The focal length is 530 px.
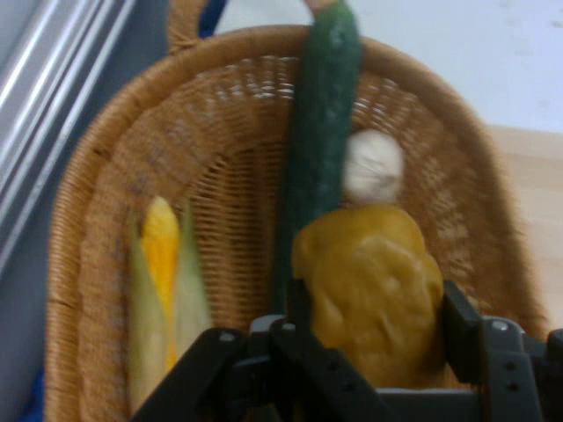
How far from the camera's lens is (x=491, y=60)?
41.5 cm

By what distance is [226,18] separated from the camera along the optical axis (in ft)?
1.42

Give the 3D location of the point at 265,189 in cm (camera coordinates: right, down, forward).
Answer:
(-1.2, -1.5, 37.8)

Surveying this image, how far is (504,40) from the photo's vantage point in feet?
1.38

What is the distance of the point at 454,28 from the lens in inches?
16.76

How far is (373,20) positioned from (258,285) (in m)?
0.23

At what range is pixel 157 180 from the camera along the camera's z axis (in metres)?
0.37

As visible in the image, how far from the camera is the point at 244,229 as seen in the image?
372 mm

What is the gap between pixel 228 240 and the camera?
0.37 metres

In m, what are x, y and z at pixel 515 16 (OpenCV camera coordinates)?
(0.185, -0.155, 0.427)

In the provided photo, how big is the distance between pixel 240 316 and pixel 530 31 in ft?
1.03

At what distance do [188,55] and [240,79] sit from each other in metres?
0.04

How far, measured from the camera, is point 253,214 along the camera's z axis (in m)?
0.37

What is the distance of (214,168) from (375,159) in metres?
0.11

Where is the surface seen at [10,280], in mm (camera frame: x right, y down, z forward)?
(-194, 50, 385)

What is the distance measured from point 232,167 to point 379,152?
0.10 meters

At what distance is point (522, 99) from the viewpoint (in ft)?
1.32

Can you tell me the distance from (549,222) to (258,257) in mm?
203
